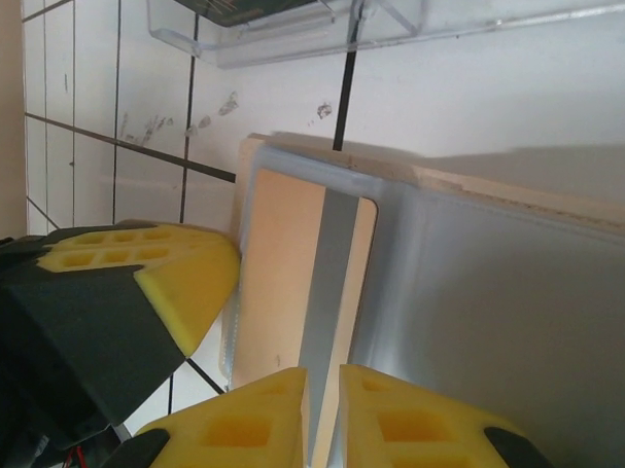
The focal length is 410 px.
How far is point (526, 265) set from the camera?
0.293ft

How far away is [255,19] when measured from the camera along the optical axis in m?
0.150

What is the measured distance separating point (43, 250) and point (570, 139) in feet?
0.527

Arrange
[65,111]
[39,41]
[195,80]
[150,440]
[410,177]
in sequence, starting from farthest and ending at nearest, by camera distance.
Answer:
1. [39,41]
2. [65,111]
3. [195,80]
4. [410,177]
5. [150,440]

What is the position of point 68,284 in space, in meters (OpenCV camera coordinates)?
(-0.071, 0.015, 0.118)

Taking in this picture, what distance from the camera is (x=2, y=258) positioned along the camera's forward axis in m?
0.137

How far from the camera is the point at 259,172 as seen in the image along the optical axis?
0.455ft

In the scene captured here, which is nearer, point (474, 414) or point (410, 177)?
point (474, 414)

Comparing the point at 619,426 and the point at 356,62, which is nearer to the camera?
the point at 619,426

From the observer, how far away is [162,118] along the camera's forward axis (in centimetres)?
21.7

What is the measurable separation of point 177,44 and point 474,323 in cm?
18.6

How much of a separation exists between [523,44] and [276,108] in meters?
0.085

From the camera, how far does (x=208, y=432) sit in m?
0.068

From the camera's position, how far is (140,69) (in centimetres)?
23.4

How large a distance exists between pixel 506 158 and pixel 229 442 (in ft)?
0.270

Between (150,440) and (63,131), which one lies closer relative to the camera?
(150,440)

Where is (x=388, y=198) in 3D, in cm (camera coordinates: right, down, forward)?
(2.0, -1.0, 10.8)

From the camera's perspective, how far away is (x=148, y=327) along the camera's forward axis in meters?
0.129

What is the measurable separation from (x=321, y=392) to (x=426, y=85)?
0.092 m

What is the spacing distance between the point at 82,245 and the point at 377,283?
108 mm

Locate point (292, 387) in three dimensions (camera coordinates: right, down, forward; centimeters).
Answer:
(-0.4, 3.0, 7.8)

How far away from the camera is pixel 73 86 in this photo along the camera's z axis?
1.091 feet

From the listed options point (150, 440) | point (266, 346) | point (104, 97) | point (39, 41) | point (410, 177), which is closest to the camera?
point (150, 440)
